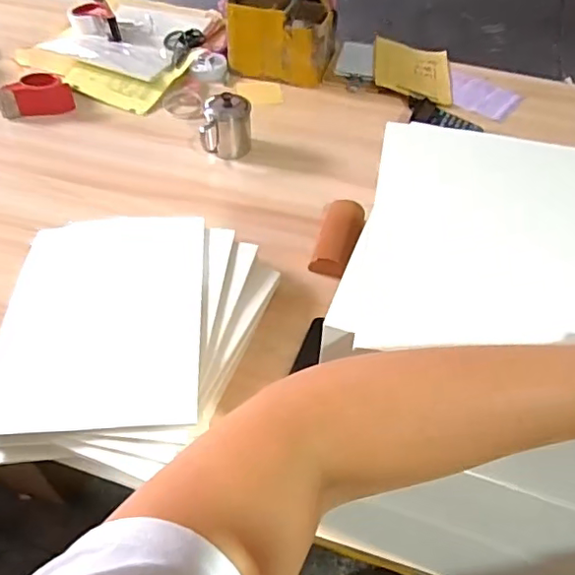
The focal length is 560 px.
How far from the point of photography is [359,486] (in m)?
0.27

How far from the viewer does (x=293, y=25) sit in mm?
1257

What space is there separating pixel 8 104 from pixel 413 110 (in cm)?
86.3

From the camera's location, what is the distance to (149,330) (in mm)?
773

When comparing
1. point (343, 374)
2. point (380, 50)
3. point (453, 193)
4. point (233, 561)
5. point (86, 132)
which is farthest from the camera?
point (380, 50)

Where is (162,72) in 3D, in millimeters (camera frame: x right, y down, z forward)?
(-287, -495, 1328)

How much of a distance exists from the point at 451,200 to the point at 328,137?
765mm

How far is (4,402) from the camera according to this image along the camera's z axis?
680 millimetres

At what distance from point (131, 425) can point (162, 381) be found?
69 millimetres

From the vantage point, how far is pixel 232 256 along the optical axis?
868mm

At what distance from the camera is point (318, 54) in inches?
51.54

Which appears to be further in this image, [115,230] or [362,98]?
[362,98]

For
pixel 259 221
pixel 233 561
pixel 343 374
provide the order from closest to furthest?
pixel 233 561, pixel 343 374, pixel 259 221

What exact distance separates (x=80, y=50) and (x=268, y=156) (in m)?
0.60

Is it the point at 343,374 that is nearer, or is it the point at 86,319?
the point at 343,374

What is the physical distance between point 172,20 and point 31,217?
0.81 metres

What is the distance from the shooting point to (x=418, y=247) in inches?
16.64

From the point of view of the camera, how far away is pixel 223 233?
2.947 ft

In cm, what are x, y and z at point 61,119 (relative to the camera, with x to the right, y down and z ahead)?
(-48.1, -35.6, 122.5)

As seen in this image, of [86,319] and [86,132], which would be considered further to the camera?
[86,132]

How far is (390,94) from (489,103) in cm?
24.6

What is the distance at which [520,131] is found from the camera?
1267mm

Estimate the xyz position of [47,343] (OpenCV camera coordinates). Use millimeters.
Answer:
(-319, 75, 747)
